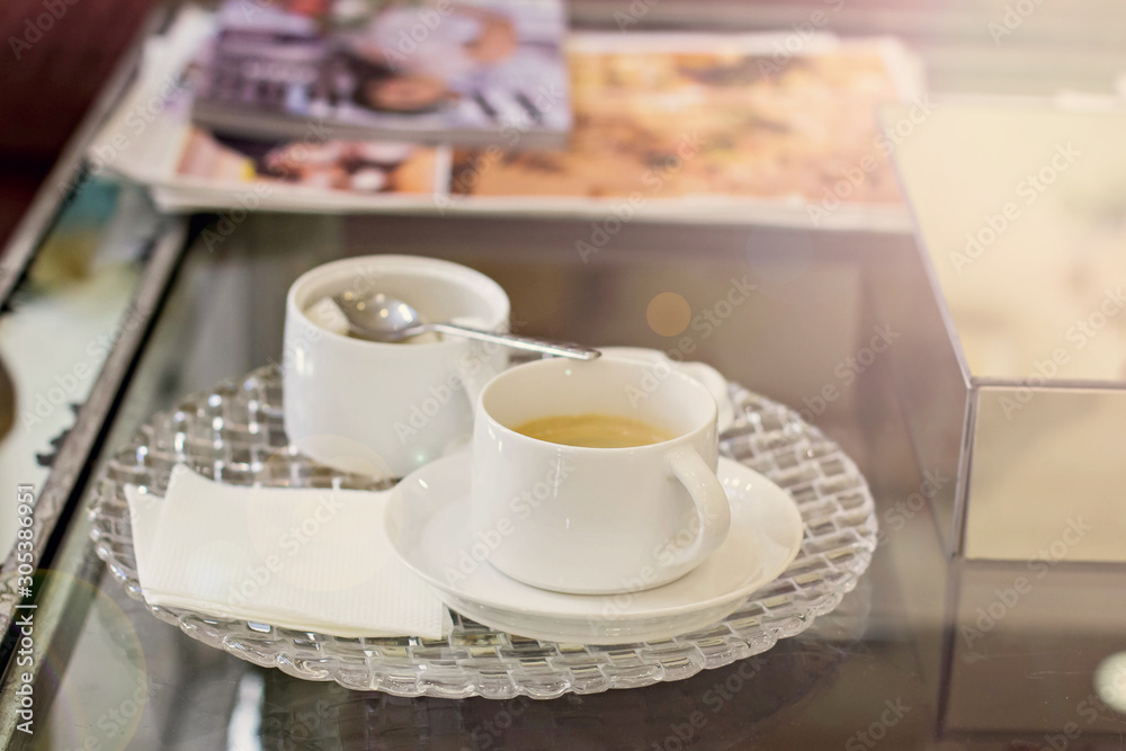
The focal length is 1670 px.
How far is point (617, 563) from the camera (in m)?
0.586
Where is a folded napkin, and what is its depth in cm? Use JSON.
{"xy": [278, 559], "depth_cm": 62.4}
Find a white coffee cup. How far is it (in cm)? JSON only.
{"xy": [597, 485], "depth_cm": 57.6}
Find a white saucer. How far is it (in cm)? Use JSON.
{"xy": [588, 617], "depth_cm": 57.6}
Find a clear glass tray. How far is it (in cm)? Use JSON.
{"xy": [477, 649], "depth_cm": 58.9}
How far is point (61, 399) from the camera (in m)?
0.736
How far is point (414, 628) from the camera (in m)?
0.591
